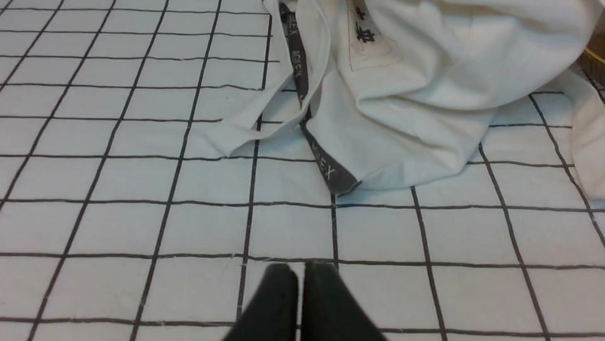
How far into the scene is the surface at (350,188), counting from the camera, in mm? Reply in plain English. Roughly 319 millimetres.
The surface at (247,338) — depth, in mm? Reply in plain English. The surface at (247,338) sits about 85 millimetres away.
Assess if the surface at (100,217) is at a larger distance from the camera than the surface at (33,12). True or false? False.
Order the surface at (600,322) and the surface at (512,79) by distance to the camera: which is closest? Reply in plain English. Closer: the surface at (600,322)
